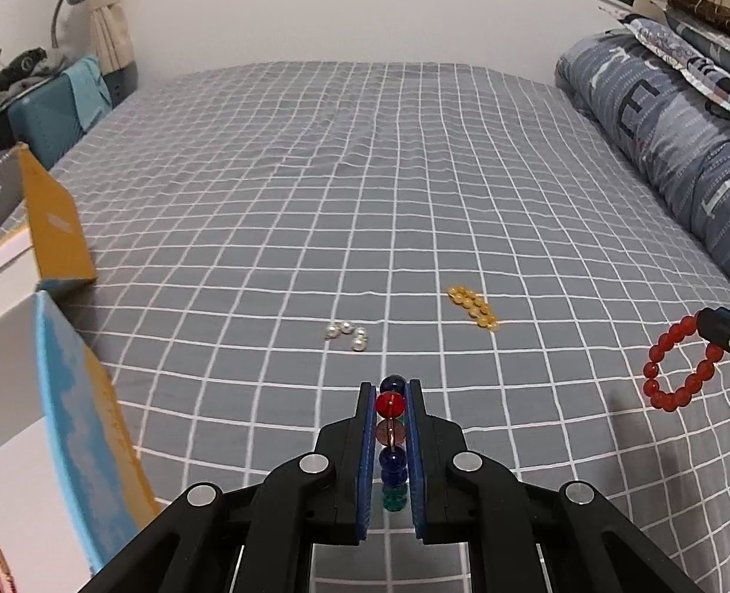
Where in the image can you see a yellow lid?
[59, 229]

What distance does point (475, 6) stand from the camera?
76.2 centimetres

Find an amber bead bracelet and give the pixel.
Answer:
(472, 307)

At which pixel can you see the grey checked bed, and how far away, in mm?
(391, 170), 559 mm

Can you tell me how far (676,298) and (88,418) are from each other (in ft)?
2.059

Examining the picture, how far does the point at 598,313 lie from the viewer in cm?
33.8

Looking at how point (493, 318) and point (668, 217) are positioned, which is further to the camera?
point (668, 217)

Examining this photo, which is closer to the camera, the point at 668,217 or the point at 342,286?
the point at 342,286

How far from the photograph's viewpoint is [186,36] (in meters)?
0.839

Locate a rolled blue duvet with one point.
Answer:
(703, 158)

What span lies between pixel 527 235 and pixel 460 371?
0.254m

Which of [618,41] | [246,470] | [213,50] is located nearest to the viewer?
[246,470]

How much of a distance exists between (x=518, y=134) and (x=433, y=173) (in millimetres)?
317

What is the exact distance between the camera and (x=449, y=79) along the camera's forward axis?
845 mm

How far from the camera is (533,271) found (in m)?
0.388

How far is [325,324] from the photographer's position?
327 millimetres

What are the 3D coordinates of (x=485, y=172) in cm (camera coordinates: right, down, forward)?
(20.5, -21.5, 57.5)

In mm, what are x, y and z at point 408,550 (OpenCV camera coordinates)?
(26, 166, 193)

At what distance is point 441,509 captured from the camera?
0.066 m

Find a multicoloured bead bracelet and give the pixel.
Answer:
(392, 456)

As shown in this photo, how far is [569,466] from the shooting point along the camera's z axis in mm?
226

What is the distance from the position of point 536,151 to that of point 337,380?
0.650m
